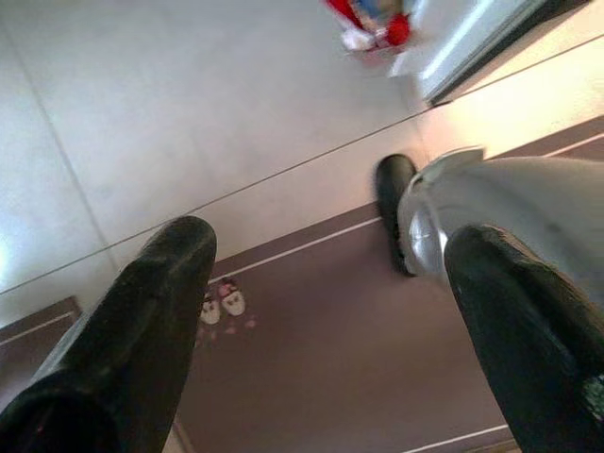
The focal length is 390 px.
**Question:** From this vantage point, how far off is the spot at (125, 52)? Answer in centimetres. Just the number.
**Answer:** 59.3

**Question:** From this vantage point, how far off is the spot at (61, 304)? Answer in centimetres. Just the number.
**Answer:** 66.9

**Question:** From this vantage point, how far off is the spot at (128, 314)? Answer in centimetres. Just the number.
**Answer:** 6.1

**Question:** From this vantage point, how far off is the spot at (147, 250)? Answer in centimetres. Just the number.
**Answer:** 8.1

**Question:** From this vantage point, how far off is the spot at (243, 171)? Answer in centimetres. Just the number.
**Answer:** 61.0

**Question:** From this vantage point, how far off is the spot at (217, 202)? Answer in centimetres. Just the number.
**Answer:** 62.3

